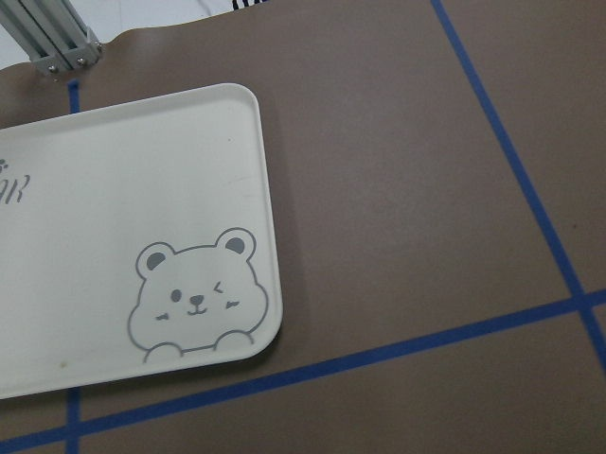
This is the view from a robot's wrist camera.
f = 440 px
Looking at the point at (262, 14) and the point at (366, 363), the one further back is the point at (262, 14).
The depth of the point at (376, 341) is 33.1 centimetres.
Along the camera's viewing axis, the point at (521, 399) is 30.5 centimetres out.
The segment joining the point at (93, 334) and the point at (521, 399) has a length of 32.9 centimetres.
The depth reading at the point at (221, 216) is 38.7 centimetres.
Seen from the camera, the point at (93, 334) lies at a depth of 35.6 centimetres.
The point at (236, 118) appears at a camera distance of 43.0 centimetres.
